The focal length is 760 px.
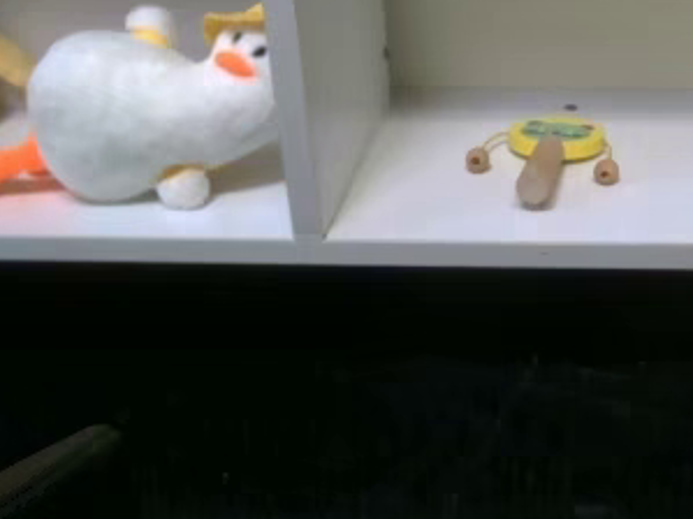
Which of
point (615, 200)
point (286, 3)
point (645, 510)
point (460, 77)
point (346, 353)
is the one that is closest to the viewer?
point (286, 3)

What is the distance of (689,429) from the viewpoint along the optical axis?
1.061ft

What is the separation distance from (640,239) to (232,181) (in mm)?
192

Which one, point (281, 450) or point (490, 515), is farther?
point (281, 450)

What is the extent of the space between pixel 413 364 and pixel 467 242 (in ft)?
0.334

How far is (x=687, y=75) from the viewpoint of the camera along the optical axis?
43.8 centimetres

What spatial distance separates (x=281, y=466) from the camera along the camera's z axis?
34.3 centimetres

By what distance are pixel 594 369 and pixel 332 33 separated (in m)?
0.203

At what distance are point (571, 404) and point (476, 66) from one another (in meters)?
0.225

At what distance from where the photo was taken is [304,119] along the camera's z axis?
290 mm

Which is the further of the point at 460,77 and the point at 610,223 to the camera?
the point at 460,77

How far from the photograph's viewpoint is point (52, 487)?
8.8cm

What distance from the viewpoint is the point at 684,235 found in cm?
29.2

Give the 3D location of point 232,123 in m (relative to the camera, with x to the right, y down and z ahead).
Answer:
(-0.047, -0.058, 0.335)

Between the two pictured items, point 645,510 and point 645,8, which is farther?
point 645,8

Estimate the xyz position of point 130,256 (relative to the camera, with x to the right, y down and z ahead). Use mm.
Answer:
(-88, -2, 343)

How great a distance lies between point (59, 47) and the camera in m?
0.349

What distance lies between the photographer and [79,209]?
365 mm

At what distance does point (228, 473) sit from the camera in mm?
345

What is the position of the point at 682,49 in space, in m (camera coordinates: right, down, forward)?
(0.205, -0.129, 0.430)

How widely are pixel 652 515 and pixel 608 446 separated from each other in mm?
40

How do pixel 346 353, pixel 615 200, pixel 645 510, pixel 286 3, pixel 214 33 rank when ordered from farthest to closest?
pixel 346 353 → pixel 214 33 → pixel 615 200 → pixel 645 510 → pixel 286 3

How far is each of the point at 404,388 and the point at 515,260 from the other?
10.0cm
